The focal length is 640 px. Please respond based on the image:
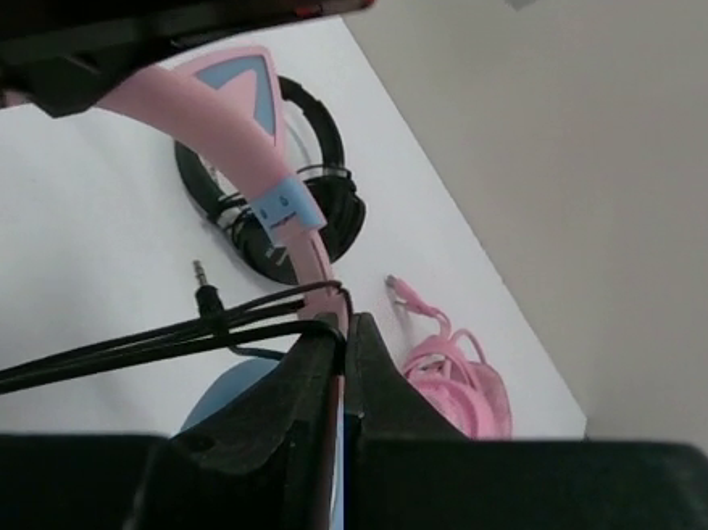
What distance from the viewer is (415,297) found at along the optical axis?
1.934 feet

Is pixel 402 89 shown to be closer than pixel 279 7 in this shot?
No

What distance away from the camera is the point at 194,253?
45.1 cm

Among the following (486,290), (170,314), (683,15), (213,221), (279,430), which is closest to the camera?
(279,430)

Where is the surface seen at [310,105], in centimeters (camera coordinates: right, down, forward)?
(-3.8, -13.8, 54.6)

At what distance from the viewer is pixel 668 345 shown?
741 millimetres

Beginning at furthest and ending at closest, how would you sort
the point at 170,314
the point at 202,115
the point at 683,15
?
the point at 683,15
the point at 170,314
the point at 202,115

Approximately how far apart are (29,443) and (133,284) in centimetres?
39.4

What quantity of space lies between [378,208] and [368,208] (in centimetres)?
1.6

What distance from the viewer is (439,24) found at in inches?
25.98

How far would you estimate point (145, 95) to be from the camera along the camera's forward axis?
0.717 ft

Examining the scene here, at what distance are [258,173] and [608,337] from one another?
0.648 m

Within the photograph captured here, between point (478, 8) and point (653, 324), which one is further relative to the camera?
point (653, 324)

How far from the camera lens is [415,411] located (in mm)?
87

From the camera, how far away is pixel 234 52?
0.248 m

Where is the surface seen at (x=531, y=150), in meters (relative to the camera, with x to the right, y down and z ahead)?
(0.195, -0.126, 0.689)

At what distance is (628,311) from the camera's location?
743 mm

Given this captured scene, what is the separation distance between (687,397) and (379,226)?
455mm

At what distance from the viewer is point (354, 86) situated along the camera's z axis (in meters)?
0.680

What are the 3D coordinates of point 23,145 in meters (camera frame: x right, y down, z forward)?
(-0.199, -0.072, 0.382)

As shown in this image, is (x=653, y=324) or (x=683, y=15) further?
(x=653, y=324)

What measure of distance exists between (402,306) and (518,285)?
0.239m

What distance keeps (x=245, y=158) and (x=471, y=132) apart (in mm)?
512
